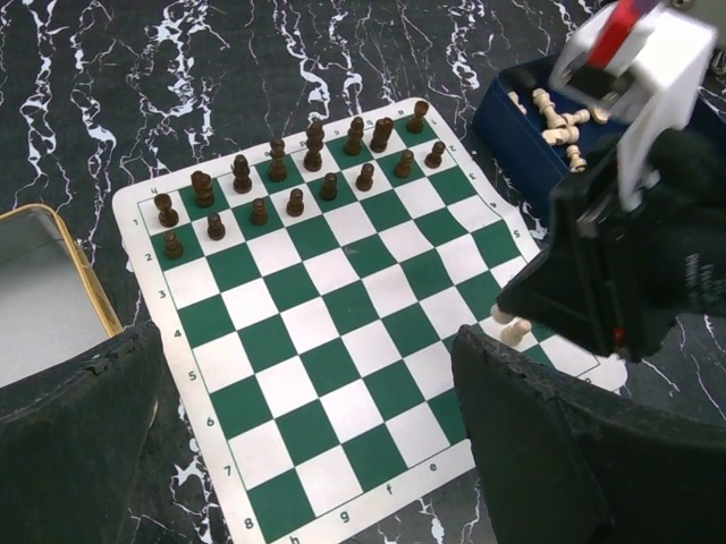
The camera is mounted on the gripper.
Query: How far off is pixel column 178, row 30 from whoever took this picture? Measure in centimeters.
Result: It's 52.1cm away.
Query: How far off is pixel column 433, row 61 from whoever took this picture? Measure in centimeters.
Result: It's 55.7cm away.
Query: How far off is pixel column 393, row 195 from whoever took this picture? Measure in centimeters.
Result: It's 46.3cm away.
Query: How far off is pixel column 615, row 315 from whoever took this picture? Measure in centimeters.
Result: It's 25.4cm away.
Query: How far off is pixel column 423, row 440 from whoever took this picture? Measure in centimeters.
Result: It's 36.7cm away.
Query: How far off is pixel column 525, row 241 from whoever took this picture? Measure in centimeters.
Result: It's 46.1cm away.
